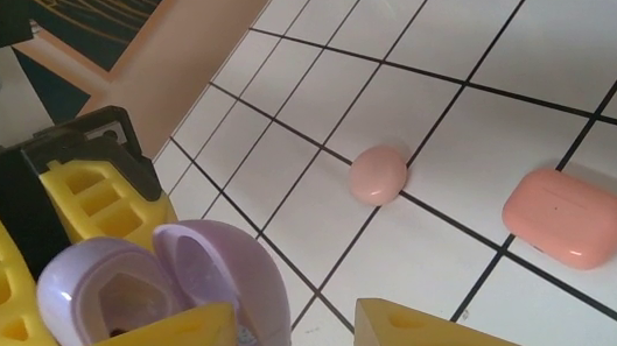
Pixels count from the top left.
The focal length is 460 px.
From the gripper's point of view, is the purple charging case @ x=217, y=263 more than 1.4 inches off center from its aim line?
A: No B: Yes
A: No
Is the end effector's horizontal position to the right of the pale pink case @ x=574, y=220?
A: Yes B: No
B: No
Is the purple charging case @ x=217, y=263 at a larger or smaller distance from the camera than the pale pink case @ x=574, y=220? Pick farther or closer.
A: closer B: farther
A: closer
